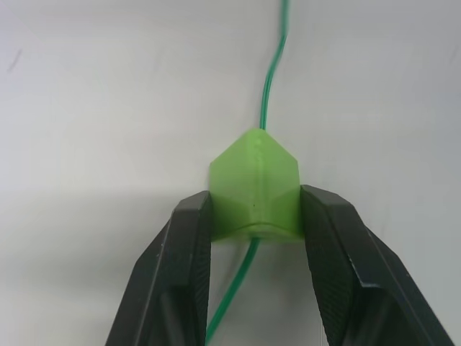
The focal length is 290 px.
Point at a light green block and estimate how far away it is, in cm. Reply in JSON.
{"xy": [256, 188], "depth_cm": 8.5}
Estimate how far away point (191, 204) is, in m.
0.078
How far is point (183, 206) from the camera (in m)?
0.078
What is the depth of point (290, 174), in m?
0.095
